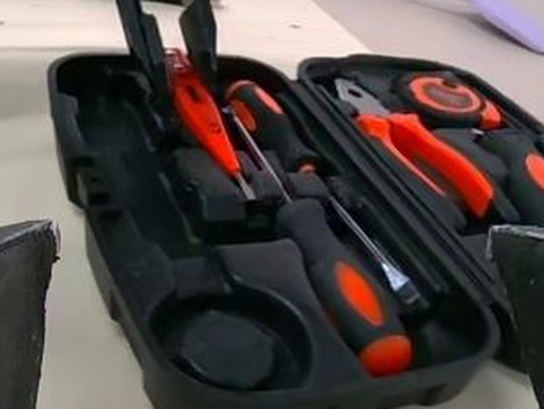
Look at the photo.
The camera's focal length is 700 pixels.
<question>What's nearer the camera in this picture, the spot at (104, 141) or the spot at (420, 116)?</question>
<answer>the spot at (104, 141)</answer>
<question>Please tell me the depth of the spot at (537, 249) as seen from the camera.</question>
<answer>9.0 centimetres</answer>
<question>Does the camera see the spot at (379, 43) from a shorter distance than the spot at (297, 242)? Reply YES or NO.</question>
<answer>NO</answer>
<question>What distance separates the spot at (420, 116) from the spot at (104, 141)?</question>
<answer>19.0 centimetres</answer>
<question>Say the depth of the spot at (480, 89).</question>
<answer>48.2 centimetres</answer>
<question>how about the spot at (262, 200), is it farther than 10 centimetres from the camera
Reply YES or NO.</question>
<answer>YES</answer>
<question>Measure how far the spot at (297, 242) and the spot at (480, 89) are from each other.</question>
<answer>23.6 centimetres</answer>
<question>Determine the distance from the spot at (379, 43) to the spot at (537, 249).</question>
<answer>53.1 centimetres</answer>
